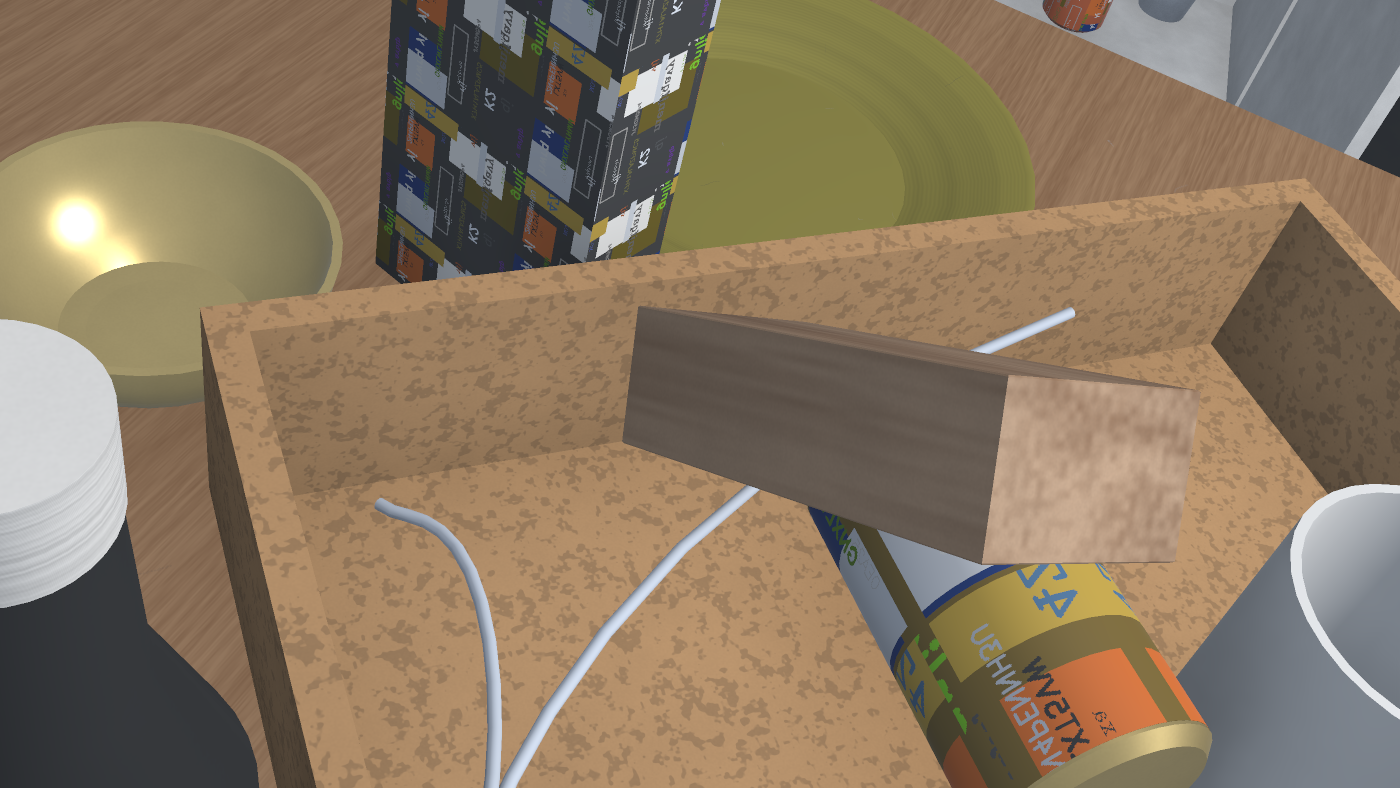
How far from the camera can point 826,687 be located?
0.445 m

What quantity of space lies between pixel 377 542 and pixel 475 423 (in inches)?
1.79

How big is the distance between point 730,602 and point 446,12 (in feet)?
0.628

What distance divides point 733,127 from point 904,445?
1.064ft

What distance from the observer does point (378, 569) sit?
442 millimetres

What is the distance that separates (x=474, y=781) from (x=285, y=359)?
0.123 meters

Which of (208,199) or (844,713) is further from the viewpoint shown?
(208,199)

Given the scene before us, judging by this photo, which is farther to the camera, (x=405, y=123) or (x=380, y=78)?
(x=380, y=78)

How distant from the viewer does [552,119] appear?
0.431m

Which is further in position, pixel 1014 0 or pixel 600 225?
pixel 1014 0

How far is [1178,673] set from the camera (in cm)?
47.5

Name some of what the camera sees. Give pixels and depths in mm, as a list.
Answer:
- block (919, 436): 313 mm

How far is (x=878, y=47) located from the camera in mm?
658

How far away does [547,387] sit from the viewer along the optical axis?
18.09 inches

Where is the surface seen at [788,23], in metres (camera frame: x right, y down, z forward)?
(0.038, -0.160, 0.661)

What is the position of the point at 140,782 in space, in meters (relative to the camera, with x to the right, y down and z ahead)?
(-0.078, 0.054, 0.213)

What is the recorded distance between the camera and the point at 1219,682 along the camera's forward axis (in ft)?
1.366

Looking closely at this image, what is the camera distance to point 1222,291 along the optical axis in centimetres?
56.2
